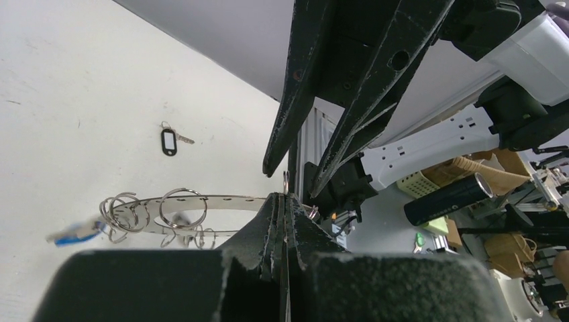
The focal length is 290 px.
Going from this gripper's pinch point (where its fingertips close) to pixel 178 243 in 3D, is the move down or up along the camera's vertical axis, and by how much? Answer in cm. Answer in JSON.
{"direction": "down", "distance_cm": 9.0}

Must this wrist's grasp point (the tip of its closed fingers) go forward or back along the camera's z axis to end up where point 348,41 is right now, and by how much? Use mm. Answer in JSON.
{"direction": "forward", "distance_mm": 21}

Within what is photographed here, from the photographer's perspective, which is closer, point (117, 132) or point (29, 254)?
point (29, 254)

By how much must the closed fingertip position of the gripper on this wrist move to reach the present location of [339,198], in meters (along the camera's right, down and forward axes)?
(0.094, 0.046, 0.379)

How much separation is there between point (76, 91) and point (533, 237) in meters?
4.159

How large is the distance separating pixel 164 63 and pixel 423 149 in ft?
1.579

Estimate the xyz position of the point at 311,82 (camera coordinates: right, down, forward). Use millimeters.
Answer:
(14, -46, 168)

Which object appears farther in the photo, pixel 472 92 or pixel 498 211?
pixel 498 211

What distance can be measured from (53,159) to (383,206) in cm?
69.4

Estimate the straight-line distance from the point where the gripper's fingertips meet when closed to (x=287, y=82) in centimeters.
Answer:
6.2

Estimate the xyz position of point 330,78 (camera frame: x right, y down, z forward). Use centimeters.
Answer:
(2.8, -5.5, 19.0)

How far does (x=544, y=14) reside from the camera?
0.841 ft

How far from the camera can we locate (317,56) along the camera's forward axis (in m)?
0.157

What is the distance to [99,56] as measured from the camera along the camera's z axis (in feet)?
1.509

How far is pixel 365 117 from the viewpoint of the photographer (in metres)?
0.154

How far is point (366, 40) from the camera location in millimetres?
166

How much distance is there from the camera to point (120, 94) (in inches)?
17.63

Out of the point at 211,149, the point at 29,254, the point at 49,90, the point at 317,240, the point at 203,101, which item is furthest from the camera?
the point at 203,101

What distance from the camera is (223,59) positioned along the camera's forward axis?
0.647m

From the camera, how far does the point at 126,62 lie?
1.591ft

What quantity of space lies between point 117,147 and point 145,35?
258mm

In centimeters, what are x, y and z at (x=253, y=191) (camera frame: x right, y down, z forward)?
(-6.2, 5.0, 51.8)

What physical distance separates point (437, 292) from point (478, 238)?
437.5 cm

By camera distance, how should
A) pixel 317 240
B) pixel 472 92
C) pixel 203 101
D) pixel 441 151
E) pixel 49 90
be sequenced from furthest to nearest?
pixel 472 92
pixel 203 101
pixel 441 151
pixel 49 90
pixel 317 240

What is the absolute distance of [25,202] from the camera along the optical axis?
31.1 cm

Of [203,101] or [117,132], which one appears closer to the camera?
[117,132]

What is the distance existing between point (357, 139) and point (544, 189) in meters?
3.859
